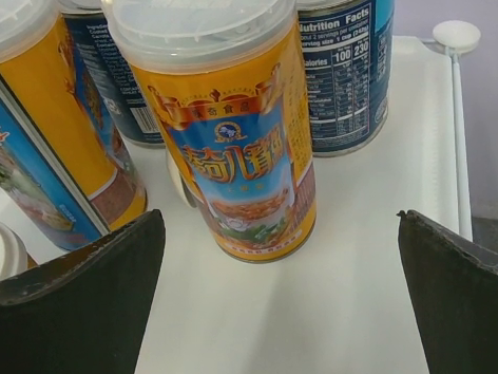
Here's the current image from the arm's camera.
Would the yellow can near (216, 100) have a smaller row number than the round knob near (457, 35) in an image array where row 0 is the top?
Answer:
no
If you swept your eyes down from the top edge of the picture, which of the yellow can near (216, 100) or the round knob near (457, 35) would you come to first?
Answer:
the round knob
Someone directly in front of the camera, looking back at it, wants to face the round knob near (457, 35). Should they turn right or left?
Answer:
left
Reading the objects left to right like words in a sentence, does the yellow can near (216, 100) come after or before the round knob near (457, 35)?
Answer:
before
